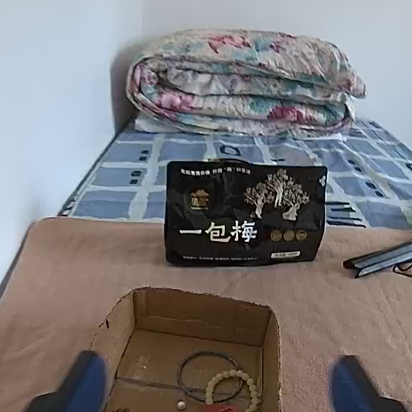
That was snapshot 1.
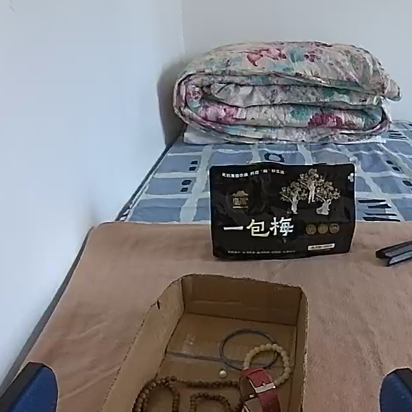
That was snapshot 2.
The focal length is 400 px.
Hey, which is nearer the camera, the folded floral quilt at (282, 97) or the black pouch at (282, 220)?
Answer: The black pouch.
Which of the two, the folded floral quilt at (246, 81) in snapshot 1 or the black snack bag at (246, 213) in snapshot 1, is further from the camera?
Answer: The folded floral quilt.
